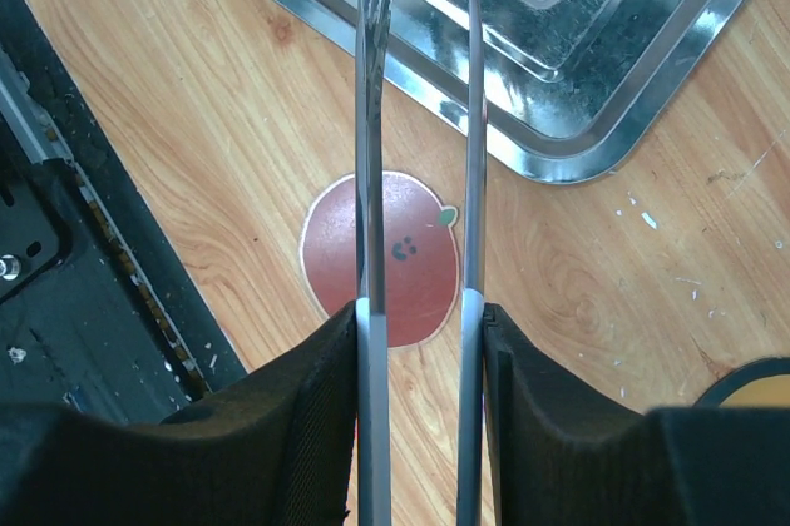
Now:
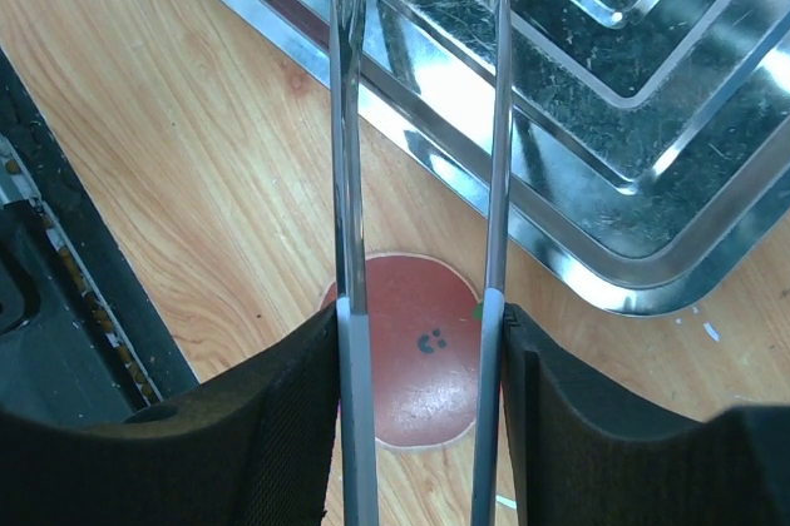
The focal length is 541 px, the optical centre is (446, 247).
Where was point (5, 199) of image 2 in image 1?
[44, 156]
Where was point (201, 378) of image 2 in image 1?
[208, 300]
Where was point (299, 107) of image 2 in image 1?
[284, 54]
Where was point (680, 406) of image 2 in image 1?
[627, 291]
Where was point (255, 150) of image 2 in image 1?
[248, 95]
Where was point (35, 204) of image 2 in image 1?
[69, 164]
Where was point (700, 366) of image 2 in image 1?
[641, 253]
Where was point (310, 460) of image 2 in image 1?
on the gripper
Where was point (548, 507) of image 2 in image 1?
on the gripper
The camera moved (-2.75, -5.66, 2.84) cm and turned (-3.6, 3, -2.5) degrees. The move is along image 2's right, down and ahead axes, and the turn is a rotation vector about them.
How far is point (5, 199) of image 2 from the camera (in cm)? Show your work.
In image 1: (44, 156)
Lens distortion: small
Without the rotation = (44, 156) rotated by (3.6, -3, 2.5) degrees = (-3, 97)
Shift in y = 97 - 199 = -102 px
Pixels from centre = 97 - 247 = -150 px
Depth = (focal length * move down - pixels from centre * move ahead) / shift = (541 * (-5.66) - (-150) * 2.84) / (-102) = (-3062.06 - (-426)) / (-102) = -2636.06 / (-102) = 25.8 cm
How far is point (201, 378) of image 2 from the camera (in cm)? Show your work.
In image 1: (208, 300)
Lens distortion: small
Without the rotation = (208, 300) rotated by (3.6, -3, 2.5) degrees = (173, 255)
Shift in y = 255 - 378 = -123 px
Pixels from centre = 255 - 247 = 8 px
Depth = (focal length * move down - pixels from centre * move ahead) / shift = (541 * (-5.66) - 8 * 2.84) / (-123) = (-3062.06 - 22.72) / (-123) = -3084.78 / (-123) = 25.1 cm
